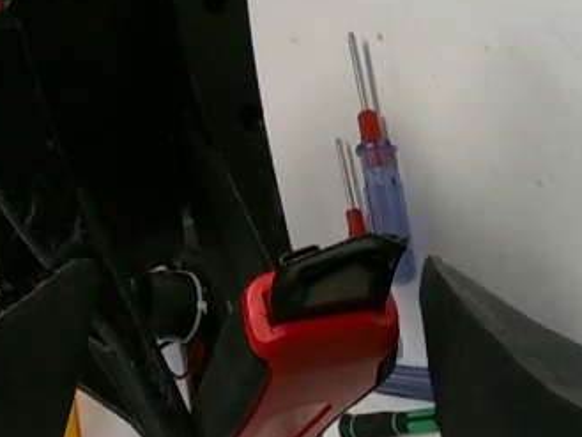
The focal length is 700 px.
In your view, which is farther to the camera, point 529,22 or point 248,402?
point 529,22

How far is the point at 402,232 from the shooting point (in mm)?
431

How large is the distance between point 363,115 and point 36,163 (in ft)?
1.08

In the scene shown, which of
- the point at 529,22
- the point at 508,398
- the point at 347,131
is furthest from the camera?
the point at 347,131

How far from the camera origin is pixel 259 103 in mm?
190

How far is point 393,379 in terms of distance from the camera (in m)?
0.41

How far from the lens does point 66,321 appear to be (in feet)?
0.42

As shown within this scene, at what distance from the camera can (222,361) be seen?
131mm

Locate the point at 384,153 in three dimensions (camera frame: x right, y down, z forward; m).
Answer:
(0.061, -0.043, 0.454)

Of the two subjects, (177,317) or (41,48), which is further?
(177,317)

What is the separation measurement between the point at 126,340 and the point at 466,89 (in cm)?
30.7

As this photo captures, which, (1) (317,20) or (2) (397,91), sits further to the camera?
(1) (317,20)

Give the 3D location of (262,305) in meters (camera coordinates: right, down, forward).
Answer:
(-0.005, 0.014, 0.113)

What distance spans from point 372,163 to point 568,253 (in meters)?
0.15

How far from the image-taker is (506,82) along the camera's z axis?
1.277 ft

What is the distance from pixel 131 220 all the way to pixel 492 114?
0.25 m

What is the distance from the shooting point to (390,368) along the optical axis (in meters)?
0.13

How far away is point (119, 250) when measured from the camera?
21.8 cm

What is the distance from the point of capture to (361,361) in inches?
4.67

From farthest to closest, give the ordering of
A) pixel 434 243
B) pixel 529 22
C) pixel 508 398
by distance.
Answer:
1. pixel 434 243
2. pixel 529 22
3. pixel 508 398

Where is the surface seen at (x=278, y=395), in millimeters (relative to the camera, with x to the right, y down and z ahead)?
(-2, 31, 122)

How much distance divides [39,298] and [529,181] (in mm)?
303

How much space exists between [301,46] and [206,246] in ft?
1.30
